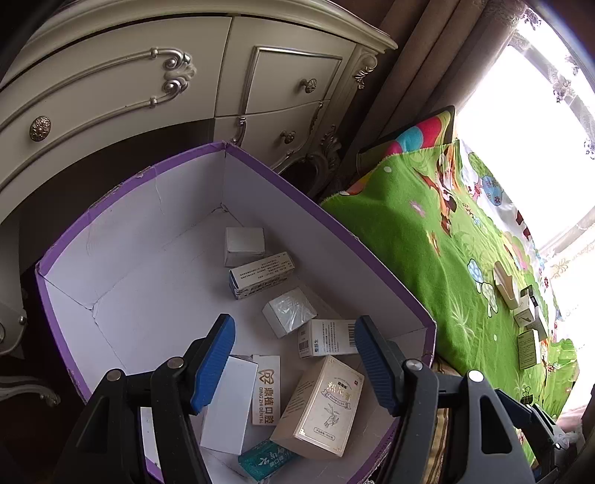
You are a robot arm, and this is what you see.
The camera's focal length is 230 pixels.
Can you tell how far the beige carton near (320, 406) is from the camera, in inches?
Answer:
6.6
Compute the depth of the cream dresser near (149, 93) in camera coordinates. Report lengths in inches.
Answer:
6.6
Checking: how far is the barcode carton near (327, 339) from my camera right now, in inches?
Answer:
9.0
